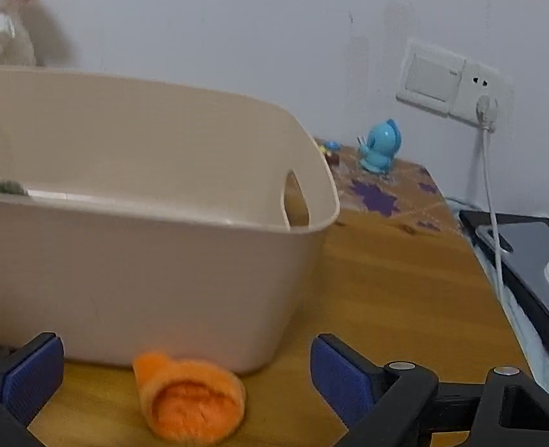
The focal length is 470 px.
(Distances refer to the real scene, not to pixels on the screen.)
For the log: distance between the point at x=441, y=139 and the point at x=36, y=229?
=> Estimated: 627 millimeters.
closer one? the point at x=369, y=54 / the point at x=450, y=290
=> The point at x=450, y=290, it seems.
Please tell me whether the point at x=316, y=178 or the point at x=75, y=332 is farther from the camera.
=> That's the point at x=316, y=178.
how far away is the point at x=36, y=229 from the camera in this shot
=> Looks like 193 millimeters.
How far off is the point at x=293, y=412 from whoever took this picture?
=> Somewhere near 275 millimeters.
what depth is the point at x=441, y=139 at
=> Approximately 690 millimeters.
